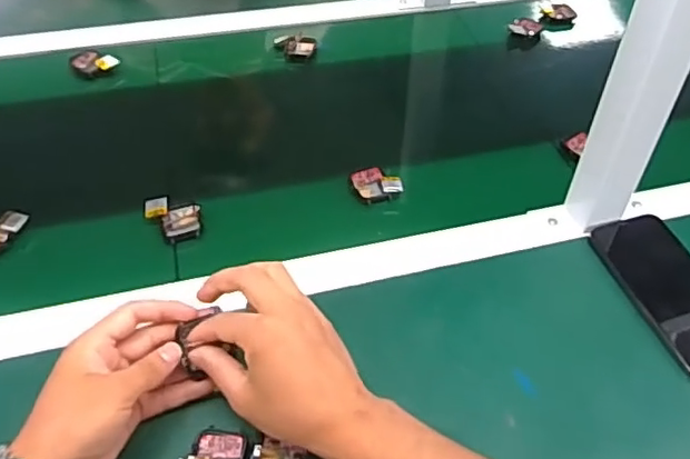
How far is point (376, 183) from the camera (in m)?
0.642
